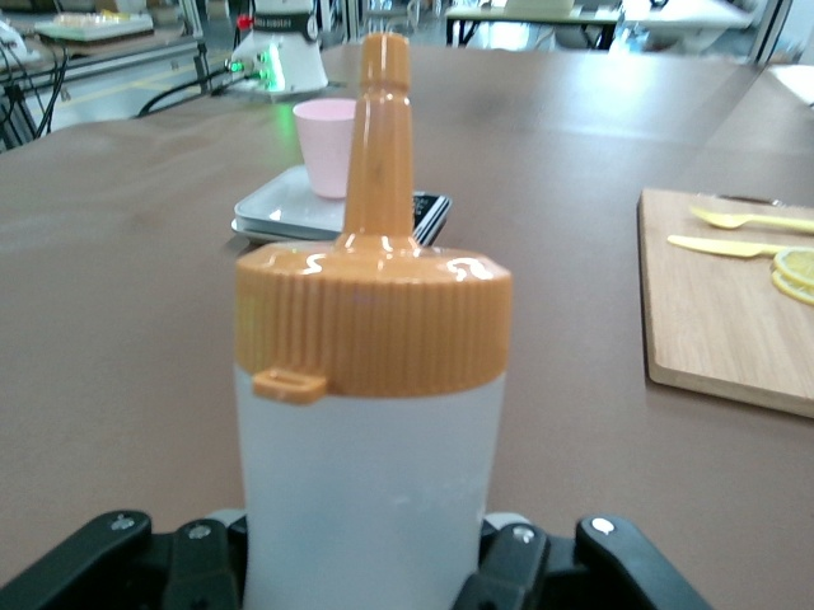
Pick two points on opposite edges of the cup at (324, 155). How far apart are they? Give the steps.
Physical size ≈ 10.1 cm
Opposite edges: (324, 98), (324, 196)
Size in the image = 196 - 98 = 98 px
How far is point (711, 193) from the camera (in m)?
0.615
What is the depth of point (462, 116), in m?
0.892
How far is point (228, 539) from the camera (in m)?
0.105
